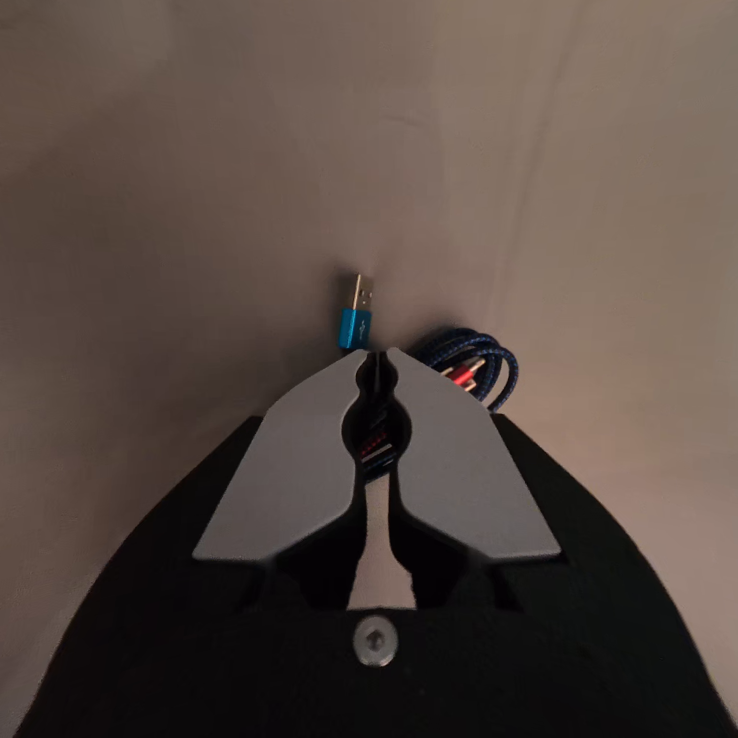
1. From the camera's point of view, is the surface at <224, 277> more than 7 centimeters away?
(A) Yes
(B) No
(A)
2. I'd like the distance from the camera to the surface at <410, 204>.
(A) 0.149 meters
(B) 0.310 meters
(A)
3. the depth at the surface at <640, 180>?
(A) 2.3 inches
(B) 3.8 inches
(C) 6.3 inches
(C)
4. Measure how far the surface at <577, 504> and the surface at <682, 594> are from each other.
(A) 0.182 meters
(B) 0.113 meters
(A)
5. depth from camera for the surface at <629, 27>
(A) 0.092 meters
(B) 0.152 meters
(B)
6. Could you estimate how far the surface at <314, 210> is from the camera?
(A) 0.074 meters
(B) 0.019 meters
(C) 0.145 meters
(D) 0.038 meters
(C)
